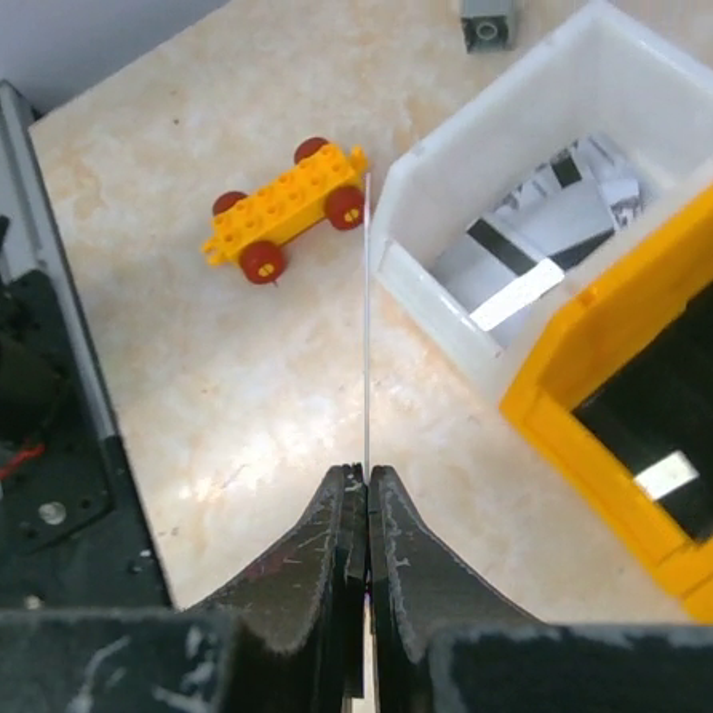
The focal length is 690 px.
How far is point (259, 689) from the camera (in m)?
0.042
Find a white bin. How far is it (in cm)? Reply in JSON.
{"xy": [606, 80], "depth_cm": 37.4}
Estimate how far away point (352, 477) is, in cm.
13.5
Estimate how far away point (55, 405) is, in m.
0.442
